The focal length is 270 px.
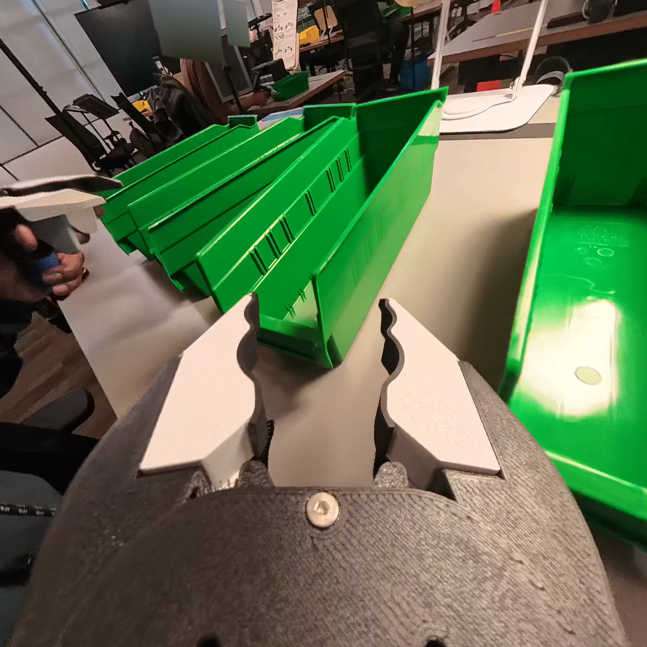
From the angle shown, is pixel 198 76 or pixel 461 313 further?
pixel 198 76

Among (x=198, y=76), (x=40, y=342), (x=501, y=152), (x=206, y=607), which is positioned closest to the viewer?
(x=206, y=607)

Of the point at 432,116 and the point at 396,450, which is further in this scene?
the point at 432,116

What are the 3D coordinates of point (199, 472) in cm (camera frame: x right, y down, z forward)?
(-2.8, 3.3, 6.0)

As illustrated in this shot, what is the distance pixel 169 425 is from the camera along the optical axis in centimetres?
6.9

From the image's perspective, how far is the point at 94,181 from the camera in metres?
0.29

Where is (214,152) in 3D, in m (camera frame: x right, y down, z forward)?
(-0.170, -0.268, 0.424)

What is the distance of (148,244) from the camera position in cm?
26.2

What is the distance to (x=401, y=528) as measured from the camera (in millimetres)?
48

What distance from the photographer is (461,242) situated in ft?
0.90

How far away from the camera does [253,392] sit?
0.08 m

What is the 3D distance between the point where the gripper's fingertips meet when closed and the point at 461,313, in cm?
13.5

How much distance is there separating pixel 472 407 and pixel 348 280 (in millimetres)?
125

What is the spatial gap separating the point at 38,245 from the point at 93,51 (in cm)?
772.5

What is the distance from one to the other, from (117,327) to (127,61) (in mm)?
6456

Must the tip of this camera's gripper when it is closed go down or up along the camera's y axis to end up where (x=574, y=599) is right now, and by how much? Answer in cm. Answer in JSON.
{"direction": "down", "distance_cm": 6.0}

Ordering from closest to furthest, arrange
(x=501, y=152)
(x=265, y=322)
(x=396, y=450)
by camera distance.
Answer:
(x=396, y=450)
(x=265, y=322)
(x=501, y=152)

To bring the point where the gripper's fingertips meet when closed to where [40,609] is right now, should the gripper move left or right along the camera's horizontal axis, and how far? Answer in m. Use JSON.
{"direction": "left", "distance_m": 0.042}

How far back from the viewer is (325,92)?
247.7cm

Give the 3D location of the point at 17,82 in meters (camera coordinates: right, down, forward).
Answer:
(-5.059, -3.984, 4.486)

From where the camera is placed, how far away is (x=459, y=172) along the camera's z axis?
357 millimetres

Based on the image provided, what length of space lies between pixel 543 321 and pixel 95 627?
25.4cm

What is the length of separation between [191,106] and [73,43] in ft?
18.38

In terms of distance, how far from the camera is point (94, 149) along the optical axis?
339.4cm

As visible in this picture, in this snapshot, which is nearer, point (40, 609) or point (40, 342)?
point (40, 609)

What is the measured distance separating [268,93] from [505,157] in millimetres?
2706

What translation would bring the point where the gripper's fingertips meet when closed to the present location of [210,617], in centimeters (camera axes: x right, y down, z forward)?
(-1.5, 5.7, -11.4)
